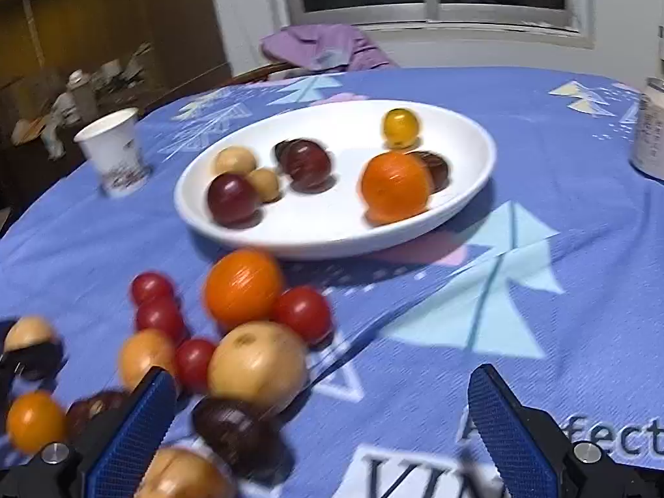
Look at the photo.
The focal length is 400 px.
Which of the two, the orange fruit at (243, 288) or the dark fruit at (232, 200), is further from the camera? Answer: As for the orange fruit at (243, 288) and the dark fruit at (232, 200), the farther away is the dark fruit.
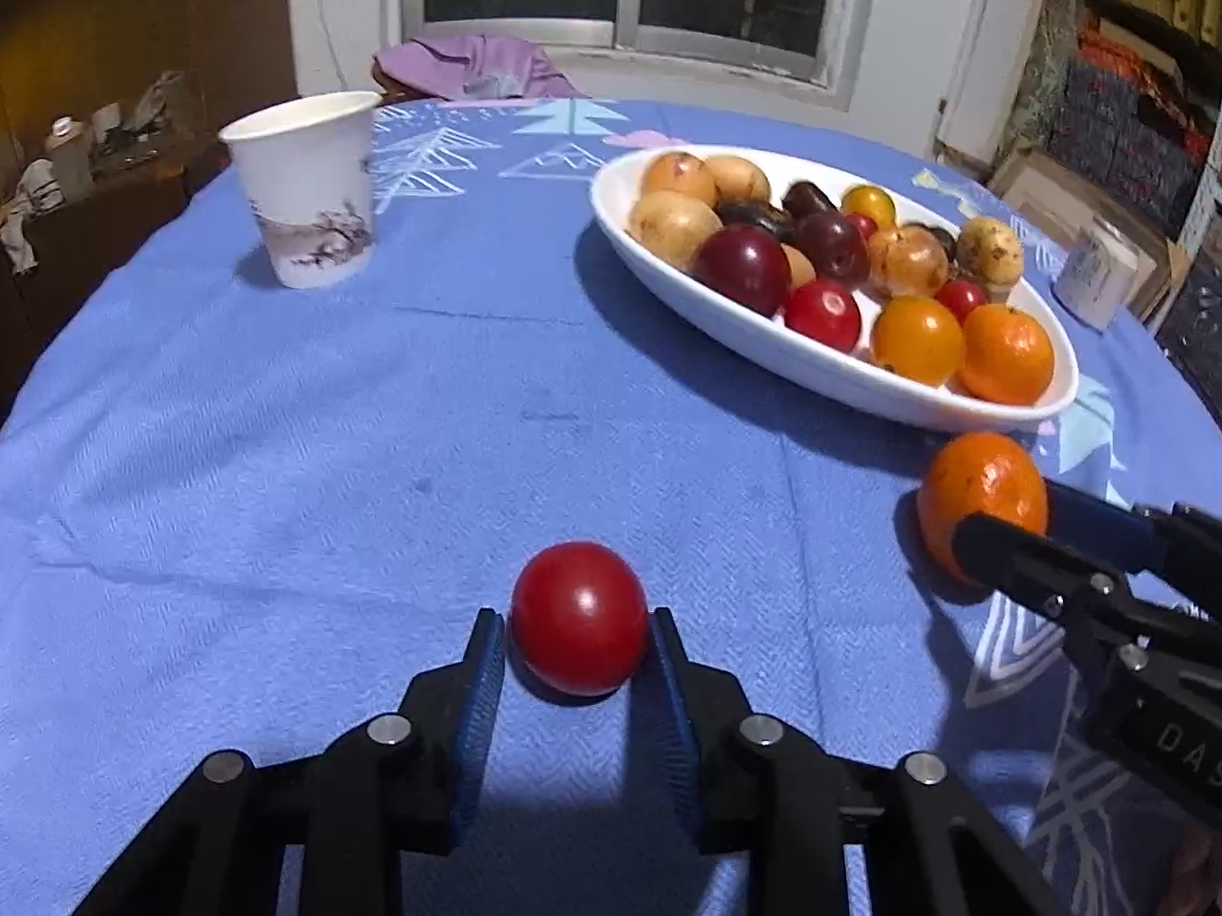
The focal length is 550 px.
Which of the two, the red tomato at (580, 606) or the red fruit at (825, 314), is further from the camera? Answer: As for the red tomato at (580, 606) and the red fruit at (825, 314), the farther away is the red fruit.
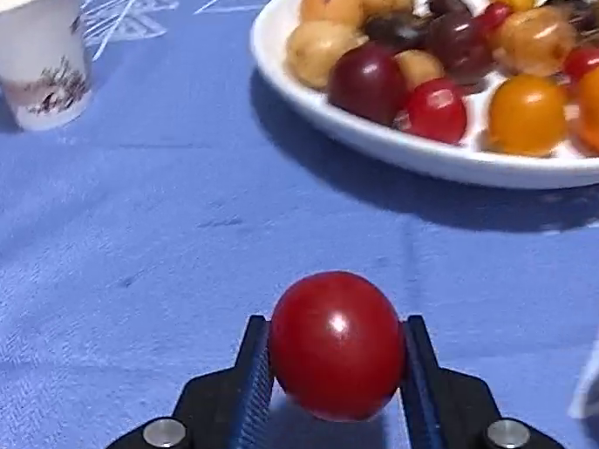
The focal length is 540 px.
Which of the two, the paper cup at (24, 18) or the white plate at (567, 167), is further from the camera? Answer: As for the paper cup at (24, 18) and the white plate at (567, 167), the farther away is the paper cup.
